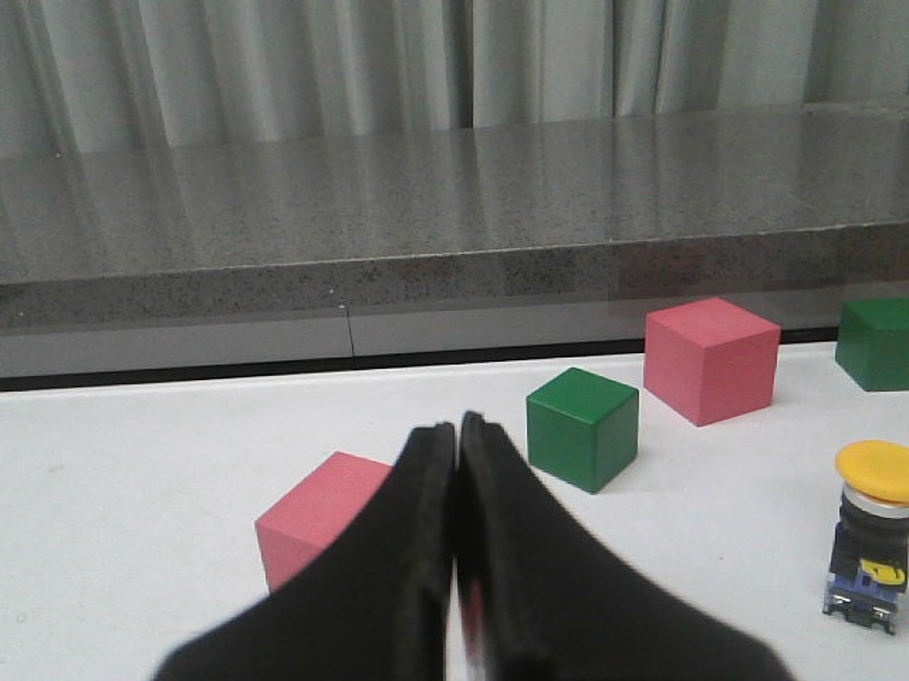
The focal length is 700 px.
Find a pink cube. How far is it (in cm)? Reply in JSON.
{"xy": [712, 348], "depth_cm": 44.1}
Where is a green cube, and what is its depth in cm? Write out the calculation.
Position in the image: (583, 414)
Opposite edges: (527, 411), (636, 448)
Apparent span = √((636 − 527)² + (448 − 411)²) = 115 px
True span ≈ 7.1 cm
Distance from the camera = focal length × true span / apparent span = 700 × 7.1 / 115 = 43.2 cm
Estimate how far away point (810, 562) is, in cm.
35.1
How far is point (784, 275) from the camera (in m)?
0.531
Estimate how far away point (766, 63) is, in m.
1.072
